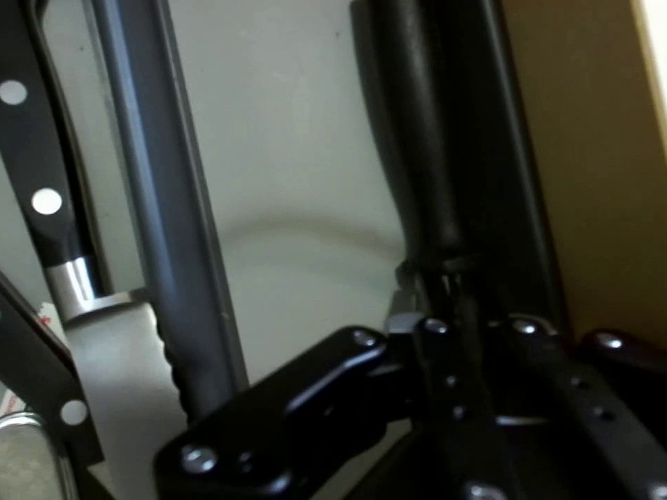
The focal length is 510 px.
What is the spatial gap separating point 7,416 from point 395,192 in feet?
0.489

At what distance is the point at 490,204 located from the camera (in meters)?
0.174

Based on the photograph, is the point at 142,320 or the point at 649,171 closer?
the point at 649,171

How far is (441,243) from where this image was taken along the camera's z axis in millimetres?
181

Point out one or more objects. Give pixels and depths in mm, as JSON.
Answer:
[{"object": "knife sharpener", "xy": [417, 121], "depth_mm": 175}, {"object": "wooden wall", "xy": [604, 173], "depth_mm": 134}, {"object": "dark divider", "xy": [169, 201], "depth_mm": 160}]

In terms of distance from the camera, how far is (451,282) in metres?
0.176

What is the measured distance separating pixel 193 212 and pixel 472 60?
0.105 m

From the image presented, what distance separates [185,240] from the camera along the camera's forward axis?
0.165 m

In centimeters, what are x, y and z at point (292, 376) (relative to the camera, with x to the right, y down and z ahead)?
(-0.8, 2.6, 10.7)

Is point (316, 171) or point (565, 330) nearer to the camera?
point (565, 330)

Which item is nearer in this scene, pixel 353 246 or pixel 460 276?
pixel 460 276

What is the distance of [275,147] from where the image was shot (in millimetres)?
189

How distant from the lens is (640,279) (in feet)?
0.427

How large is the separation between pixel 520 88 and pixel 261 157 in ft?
0.302

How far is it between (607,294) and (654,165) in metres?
0.043

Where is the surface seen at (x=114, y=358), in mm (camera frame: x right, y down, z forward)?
(-68, 34, 162)

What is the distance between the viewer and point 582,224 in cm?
14.8

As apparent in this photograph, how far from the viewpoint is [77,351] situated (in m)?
0.159
